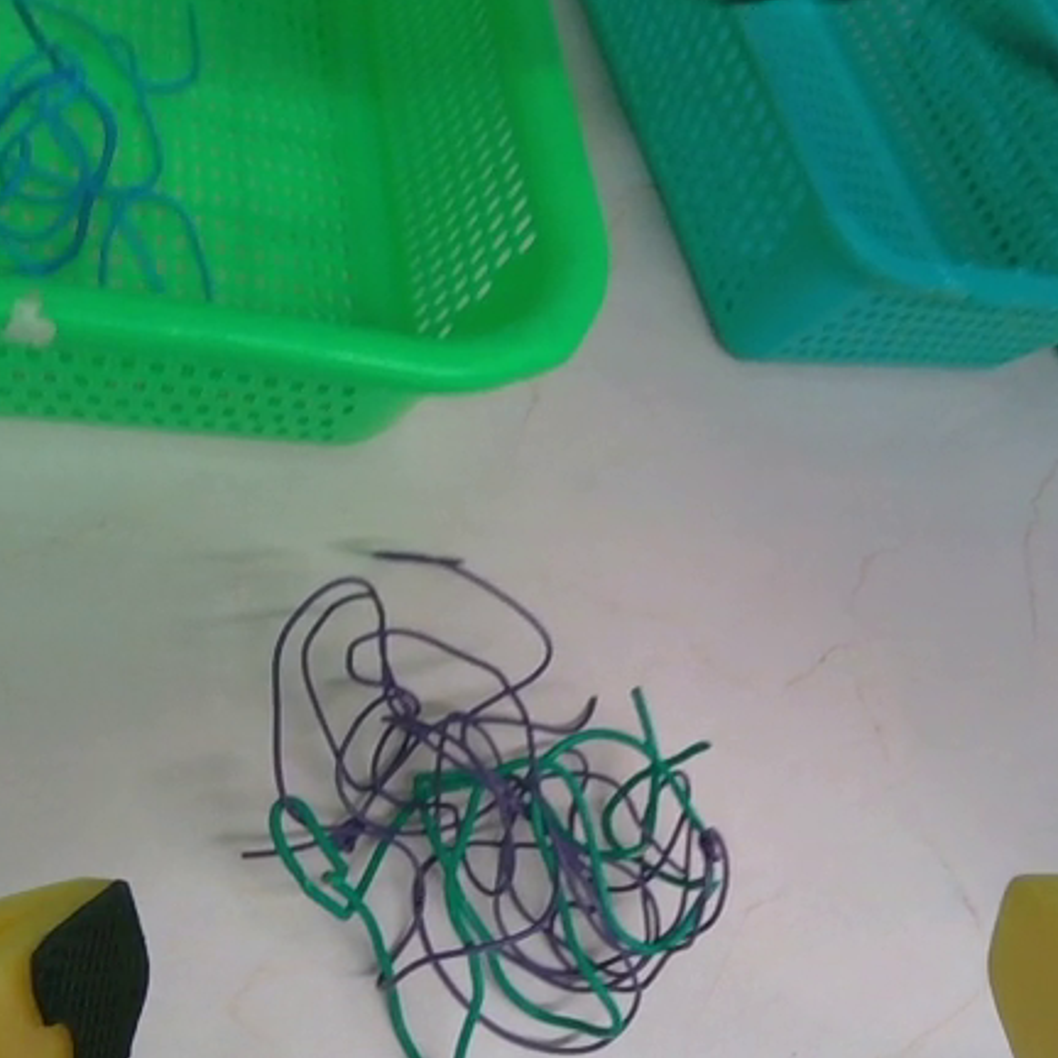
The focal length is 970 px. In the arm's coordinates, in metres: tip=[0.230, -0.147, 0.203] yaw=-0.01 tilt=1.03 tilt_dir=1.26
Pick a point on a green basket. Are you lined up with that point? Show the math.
Green basket: at (378, 170)
Going straight down, the gripper lands at: (232, 1037)
Error right in the image ≈ 0.005 m
Error up in the image ≈ 0.304 m
Image right, in the arm's axes = (cos(yaw), sin(yaw)) = (cos(-0.01), sin(-0.01)) = (1.000, -0.010)
Image up, in the arm's axes = (-sin(yaw), cos(yaw)) = (0.010, 1.000)
Move = error right × image right + error up × image up = 0.005 × (1.000, -0.010) + 0.304 × (0.010, 1.000) = (0.008, 0.304) m
Target = tip + move = (0.230, -0.147) + (0.008, 0.304) = (0.238, 0.157) m
Distance to move = √(0.008² + 0.304²) = 0.304 m
Lined up (within 0.02 m)? 0.304 ≥ 0.02, so no
